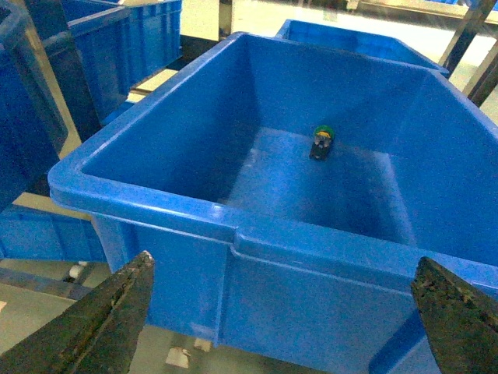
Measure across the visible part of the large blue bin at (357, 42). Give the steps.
Actual size ≈ 37.1 cm
Endpoints: (283, 25), (430, 59)
Apparent size = √((430 − 283)² + (59 − 25)²) = 151 px
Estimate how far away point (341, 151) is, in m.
0.609
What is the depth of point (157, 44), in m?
0.813
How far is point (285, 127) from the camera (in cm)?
63.7
